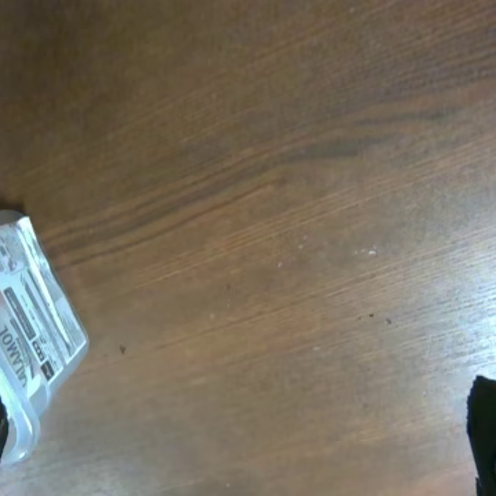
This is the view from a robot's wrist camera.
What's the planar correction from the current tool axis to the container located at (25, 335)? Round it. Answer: 11 centimeters left, then 7 centimeters down
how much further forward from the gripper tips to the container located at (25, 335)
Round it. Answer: 13 centimeters
